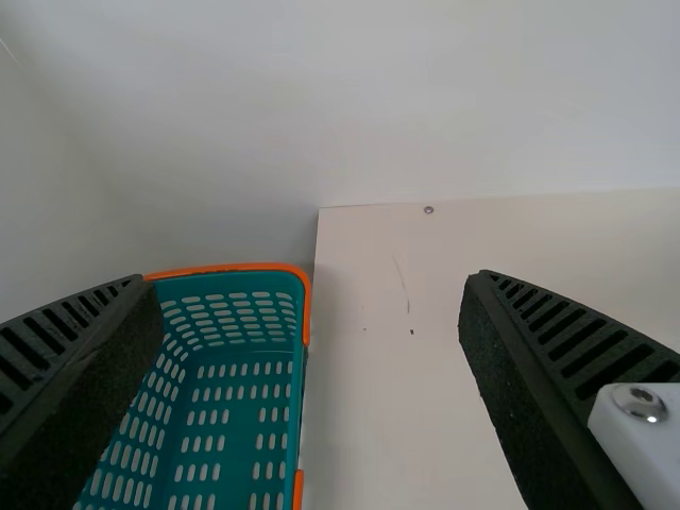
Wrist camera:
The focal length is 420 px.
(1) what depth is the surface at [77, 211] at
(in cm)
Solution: Approximately 59.9 cm.
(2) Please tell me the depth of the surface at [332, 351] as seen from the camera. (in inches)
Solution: It's 20.6 in away.
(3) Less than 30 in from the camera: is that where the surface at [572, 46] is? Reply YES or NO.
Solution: YES.
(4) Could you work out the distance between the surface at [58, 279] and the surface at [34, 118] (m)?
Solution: Straight line: 0.216 m.
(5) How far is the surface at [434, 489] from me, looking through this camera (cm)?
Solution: 41.3 cm from the camera.
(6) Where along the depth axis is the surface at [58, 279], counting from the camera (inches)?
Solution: Roughly 22.4 in.
